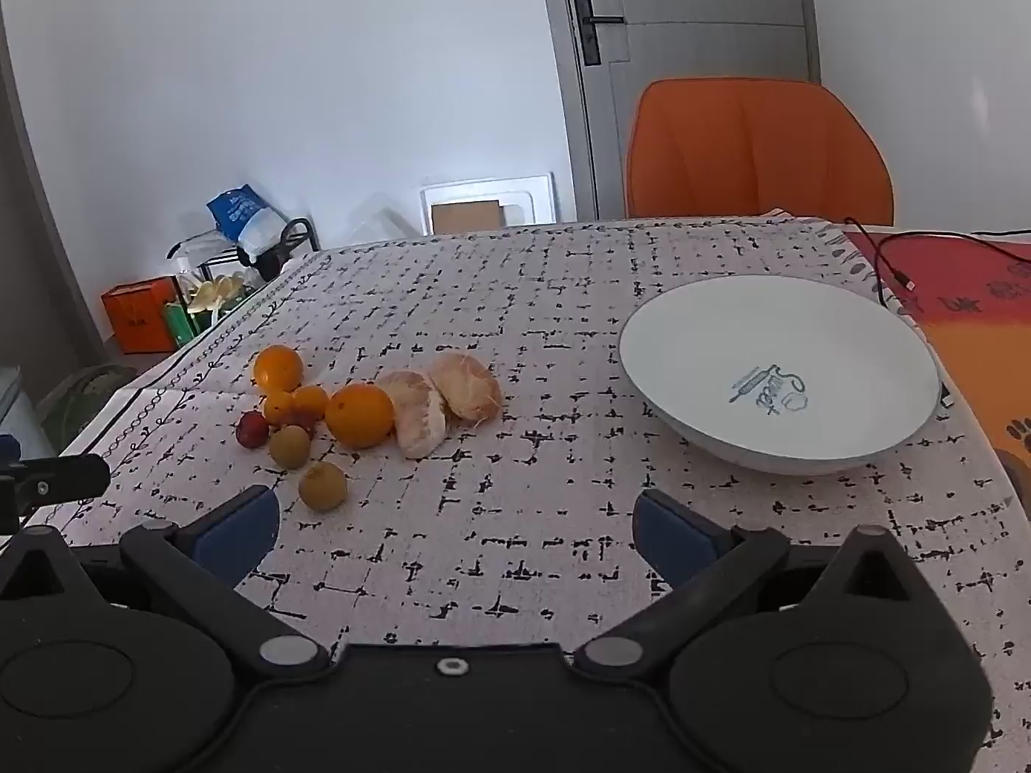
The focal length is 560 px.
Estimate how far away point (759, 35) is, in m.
1.340
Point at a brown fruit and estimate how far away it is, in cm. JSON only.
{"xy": [323, 484], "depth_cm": 29.5}
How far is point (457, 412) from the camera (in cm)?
33.9
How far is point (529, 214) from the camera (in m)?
1.847
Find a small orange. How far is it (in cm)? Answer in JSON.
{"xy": [361, 417], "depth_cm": 33.3}
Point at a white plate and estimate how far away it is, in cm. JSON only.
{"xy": [793, 376], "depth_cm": 31.3}
